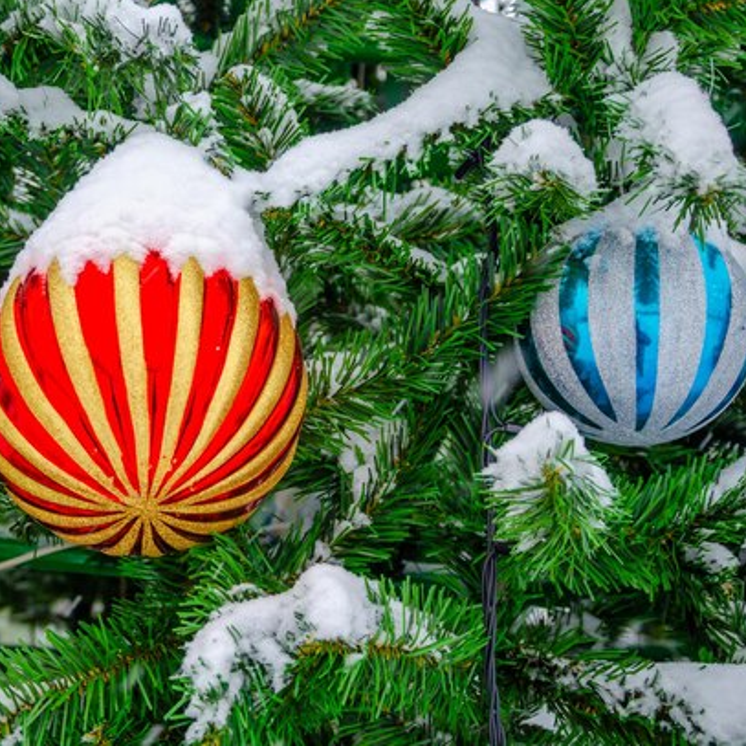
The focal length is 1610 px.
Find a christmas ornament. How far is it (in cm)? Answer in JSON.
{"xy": [142, 360], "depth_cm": 65.1}
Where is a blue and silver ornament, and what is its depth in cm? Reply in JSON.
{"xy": [642, 336], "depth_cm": 71.1}
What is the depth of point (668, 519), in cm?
70.0
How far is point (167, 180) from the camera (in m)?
0.694
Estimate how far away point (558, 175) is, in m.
0.661
